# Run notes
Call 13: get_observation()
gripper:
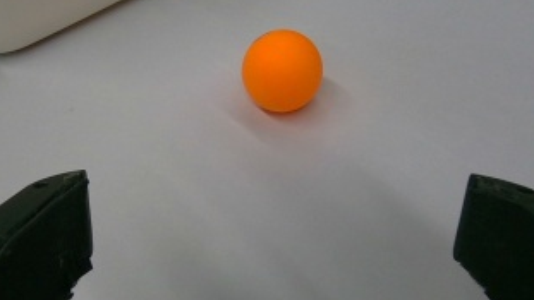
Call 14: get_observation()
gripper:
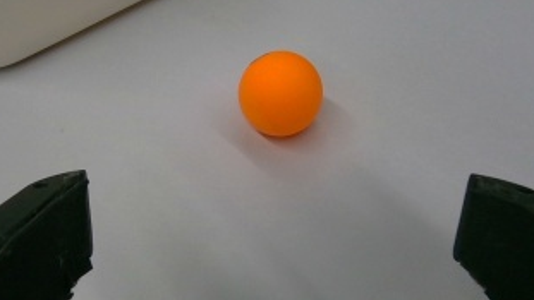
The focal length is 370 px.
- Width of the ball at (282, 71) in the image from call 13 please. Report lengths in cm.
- 3.8cm
